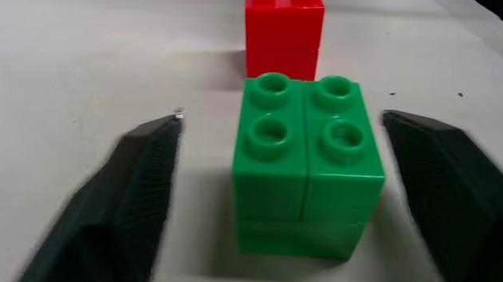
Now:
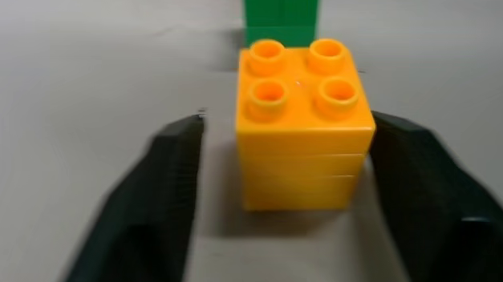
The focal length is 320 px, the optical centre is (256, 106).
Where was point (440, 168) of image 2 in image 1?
on the gripper
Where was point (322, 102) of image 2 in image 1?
moved
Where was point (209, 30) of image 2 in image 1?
[192, 153]
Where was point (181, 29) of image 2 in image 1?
hidden
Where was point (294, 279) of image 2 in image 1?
out of view
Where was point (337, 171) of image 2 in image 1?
moved
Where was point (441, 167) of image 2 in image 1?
on the gripper
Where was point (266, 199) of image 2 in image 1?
moved
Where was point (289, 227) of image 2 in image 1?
moved
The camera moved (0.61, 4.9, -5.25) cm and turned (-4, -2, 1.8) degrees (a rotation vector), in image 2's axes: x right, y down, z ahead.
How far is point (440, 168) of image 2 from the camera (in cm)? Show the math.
Same point in image 1: it moves with the camera, so can't triangulate
Depth by eye ≈ 7.0 cm
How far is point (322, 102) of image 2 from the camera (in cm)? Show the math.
Same point in image 1: it moved, so can't triangulate
Depth by eye ≈ 7.7 cm
